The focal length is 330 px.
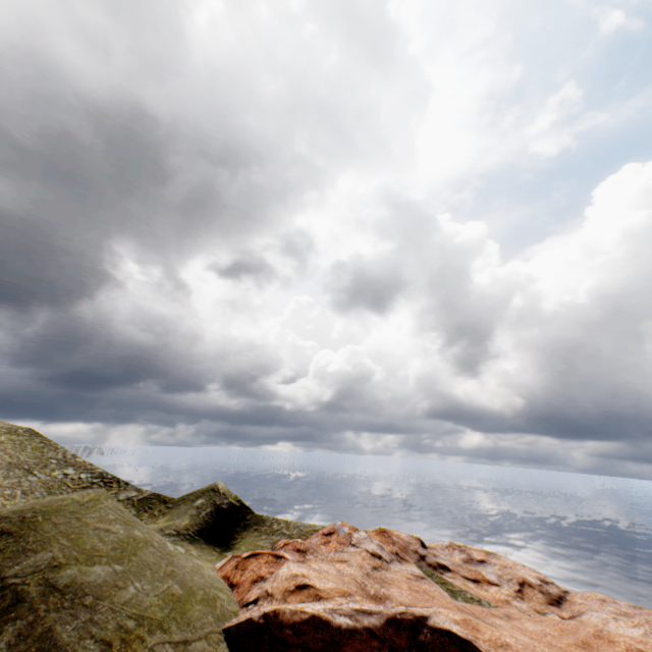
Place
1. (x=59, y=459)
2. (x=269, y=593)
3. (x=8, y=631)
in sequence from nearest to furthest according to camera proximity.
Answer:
1. (x=8, y=631)
2. (x=269, y=593)
3. (x=59, y=459)

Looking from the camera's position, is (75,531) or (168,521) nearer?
(75,531)

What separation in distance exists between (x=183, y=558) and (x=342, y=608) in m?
9.11

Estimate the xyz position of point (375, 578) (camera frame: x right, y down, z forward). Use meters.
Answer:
(3.36, 17.14, 22.16)

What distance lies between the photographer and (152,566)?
15.2m

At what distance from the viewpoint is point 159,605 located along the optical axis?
13.7 meters

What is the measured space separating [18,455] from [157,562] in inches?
1383

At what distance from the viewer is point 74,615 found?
37.8ft

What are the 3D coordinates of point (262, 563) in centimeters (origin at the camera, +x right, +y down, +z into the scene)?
(-396, 1481, 2030)

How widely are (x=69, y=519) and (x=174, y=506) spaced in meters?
22.9

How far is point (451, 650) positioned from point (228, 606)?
1070 centimetres

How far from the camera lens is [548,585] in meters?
33.8

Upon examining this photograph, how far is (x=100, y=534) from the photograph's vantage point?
1528cm

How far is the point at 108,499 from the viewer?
17656mm

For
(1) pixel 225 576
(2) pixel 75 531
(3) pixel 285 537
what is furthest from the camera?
(3) pixel 285 537

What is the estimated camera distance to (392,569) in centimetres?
2506

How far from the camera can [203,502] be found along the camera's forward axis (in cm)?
3375

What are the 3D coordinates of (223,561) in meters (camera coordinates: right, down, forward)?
(-7.10, 16.36, 22.61)

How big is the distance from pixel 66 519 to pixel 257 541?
66.9 ft

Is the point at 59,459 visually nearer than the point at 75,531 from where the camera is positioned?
No

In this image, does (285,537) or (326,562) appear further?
(285,537)

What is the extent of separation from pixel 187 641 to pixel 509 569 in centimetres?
3571

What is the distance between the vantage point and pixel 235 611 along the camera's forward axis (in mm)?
16547
